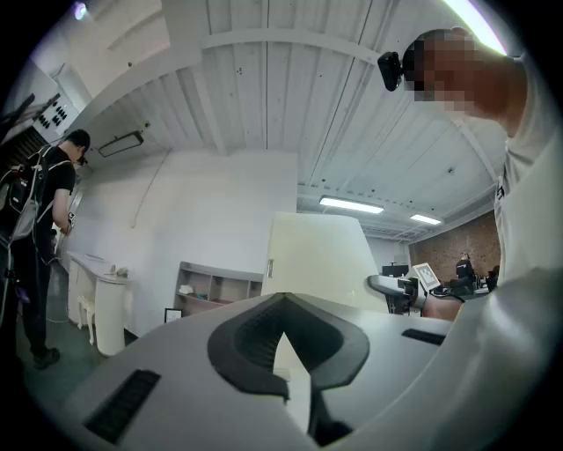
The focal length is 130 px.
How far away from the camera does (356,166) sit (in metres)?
1.771

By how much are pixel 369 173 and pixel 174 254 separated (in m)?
2.853

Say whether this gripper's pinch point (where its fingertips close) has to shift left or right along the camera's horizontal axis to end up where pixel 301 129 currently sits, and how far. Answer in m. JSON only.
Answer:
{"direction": "right", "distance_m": 0.229}

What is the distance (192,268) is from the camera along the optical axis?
1.070m

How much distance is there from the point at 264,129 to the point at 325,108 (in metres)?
0.749

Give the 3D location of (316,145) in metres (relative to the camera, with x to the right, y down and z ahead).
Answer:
(0.458, -1.047, 1.575)

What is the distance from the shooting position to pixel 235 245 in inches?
46.93

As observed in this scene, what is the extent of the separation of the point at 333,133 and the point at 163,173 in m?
2.361

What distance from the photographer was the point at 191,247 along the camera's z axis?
114.4 cm

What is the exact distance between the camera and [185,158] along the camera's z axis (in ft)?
5.116

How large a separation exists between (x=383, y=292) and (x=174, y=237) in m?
1.627

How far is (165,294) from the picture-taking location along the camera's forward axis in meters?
0.955

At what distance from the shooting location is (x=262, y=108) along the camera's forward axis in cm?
117.2

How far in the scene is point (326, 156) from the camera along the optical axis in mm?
1716

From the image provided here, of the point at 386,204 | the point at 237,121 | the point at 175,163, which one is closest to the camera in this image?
the point at 237,121

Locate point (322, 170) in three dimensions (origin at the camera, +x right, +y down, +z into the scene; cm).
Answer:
(65.0, -86.8, 197.7)

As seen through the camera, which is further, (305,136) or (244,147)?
(244,147)

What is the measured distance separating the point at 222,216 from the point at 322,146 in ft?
4.969

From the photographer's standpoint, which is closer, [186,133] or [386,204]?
[186,133]

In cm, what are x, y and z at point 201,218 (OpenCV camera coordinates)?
(-83.8, -6.3, 125.9)

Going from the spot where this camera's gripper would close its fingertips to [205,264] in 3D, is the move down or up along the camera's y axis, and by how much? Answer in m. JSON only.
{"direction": "down", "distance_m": 0.315}

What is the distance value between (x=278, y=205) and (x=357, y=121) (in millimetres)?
1343

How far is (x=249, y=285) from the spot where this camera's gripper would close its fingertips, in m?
0.975

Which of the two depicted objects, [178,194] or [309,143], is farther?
[309,143]

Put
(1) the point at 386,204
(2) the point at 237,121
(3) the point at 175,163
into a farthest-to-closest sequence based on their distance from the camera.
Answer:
(1) the point at 386,204 → (3) the point at 175,163 → (2) the point at 237,121

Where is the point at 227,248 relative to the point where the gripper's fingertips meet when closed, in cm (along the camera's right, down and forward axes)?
(-51.2, 17.0, 106.4)

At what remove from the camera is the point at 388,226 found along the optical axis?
3166 mm
